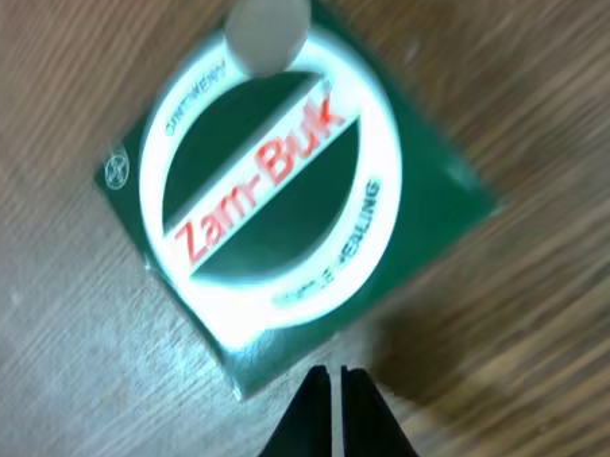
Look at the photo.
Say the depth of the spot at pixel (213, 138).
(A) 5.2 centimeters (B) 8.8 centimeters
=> (B) 8.8 centimeters
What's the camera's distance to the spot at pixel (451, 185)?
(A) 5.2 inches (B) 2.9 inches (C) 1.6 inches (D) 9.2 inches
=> (B) 2.9 inches
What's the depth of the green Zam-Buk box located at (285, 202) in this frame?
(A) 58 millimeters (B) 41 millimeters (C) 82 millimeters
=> (C) 82 millimeters
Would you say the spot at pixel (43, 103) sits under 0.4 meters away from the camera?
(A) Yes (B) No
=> (A) Yes
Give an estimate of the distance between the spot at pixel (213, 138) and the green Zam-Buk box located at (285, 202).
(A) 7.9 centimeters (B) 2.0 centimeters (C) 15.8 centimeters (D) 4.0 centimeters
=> (B) 2.0 centimeters
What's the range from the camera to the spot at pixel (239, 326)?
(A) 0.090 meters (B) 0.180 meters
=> (A) 0.090 meters
